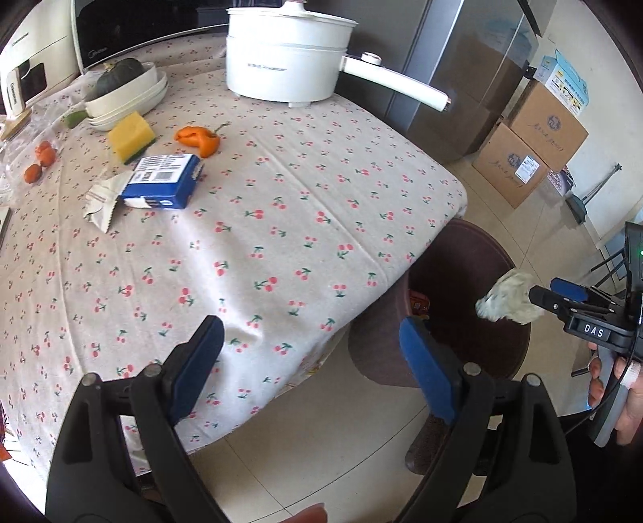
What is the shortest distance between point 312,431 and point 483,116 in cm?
115.9

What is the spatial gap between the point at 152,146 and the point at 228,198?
0.546 ft

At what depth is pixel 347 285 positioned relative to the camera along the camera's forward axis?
206 mm

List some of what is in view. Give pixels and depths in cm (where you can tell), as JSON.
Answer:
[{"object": "yellow sponge", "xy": [131, 136], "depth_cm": 24.3}, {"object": "white electric pot", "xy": [285, 52], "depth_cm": 28.1}, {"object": "torn white wrapper", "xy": [100, 200]}, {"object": "bin", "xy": [474, 257], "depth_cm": 36.3}, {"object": "orange pepper", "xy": [199, 138], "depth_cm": 25.5}, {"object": "cherry-print tablecloth", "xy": [281, 225], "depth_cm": 23.2}]

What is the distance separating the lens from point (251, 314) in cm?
17.8

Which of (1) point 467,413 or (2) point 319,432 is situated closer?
(1) point 467,413

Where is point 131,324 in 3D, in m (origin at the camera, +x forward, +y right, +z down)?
(0.169, -0.158, 0.062)

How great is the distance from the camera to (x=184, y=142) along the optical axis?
0.268 meters

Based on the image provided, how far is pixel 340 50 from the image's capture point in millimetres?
313

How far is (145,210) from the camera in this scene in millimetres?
229

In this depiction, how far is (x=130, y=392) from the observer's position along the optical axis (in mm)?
53

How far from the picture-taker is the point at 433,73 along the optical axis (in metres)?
0.356

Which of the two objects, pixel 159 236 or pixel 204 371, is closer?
pixel 204 371

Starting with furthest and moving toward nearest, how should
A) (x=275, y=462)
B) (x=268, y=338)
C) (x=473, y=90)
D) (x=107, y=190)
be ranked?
1. (x=473, y=90)
2. (x=275, y=462)
3. (x=107, y=190)
4. (x=268, y=338)

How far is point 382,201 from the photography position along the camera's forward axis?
27.6cm

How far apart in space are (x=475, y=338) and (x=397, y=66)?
0.592 m

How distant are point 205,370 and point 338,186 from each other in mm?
241

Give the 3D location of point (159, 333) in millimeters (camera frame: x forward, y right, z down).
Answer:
(172, -127, 67)
